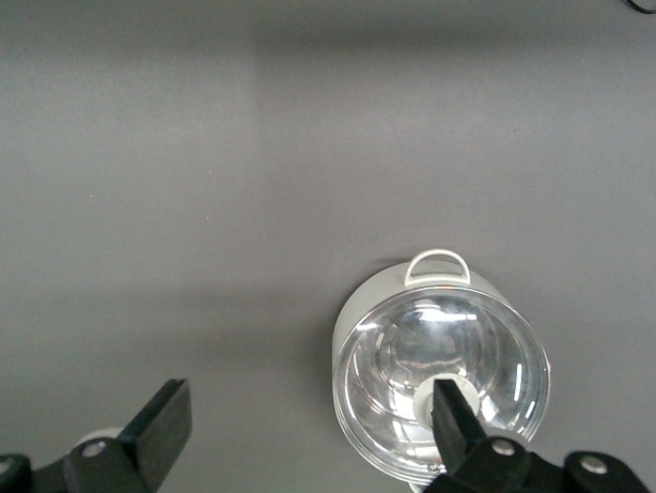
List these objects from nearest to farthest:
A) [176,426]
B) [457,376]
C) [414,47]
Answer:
[176,426], [457,376], [414,47]

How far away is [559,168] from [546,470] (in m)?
0.529

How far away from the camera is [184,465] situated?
63.3cm

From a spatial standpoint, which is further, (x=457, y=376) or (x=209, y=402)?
(x=209, y=402)

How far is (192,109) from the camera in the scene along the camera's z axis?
1.782ft

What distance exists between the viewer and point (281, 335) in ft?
1.941

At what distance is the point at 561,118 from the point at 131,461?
592mm

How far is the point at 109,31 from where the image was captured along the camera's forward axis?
53.0 centimetres

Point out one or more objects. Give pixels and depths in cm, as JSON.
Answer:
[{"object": "white pot", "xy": [439, 365], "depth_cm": 56.7}]

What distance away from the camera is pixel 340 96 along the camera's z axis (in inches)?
21.03

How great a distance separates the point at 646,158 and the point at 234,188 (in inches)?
21.45

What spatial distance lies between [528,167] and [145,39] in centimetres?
52.5

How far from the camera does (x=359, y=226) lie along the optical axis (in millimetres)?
561

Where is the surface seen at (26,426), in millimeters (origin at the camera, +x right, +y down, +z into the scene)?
(-462, 275, 630)

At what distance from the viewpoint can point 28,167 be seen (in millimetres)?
564

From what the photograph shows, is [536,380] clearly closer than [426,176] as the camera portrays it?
Yes

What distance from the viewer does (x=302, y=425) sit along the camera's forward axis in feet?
2.017

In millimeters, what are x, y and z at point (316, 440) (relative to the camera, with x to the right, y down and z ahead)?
(-17, 291, 618)
